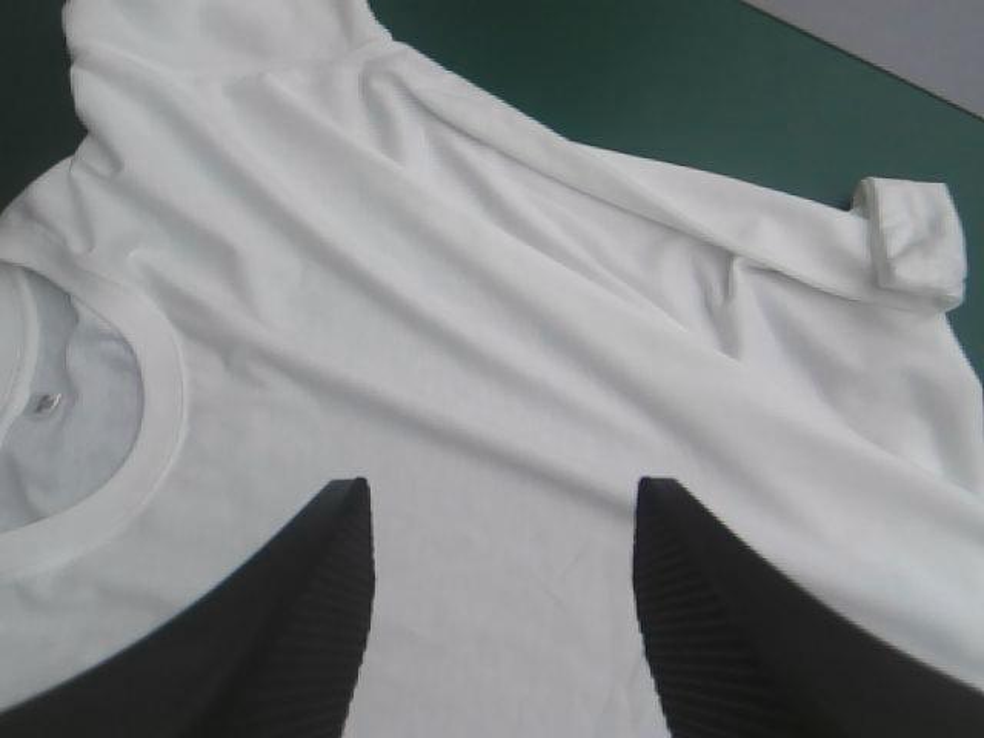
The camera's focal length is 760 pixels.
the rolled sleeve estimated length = 7.3 cm
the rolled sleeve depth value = 42.9 cm
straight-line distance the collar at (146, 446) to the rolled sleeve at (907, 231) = 42.7 cm
